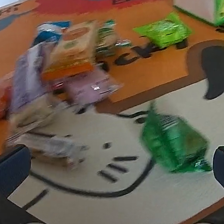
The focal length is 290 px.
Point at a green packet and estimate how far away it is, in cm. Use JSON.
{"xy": [171, 138], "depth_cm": 17.0}
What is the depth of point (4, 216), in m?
0.060
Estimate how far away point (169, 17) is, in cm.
35.4
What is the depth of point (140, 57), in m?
0.331
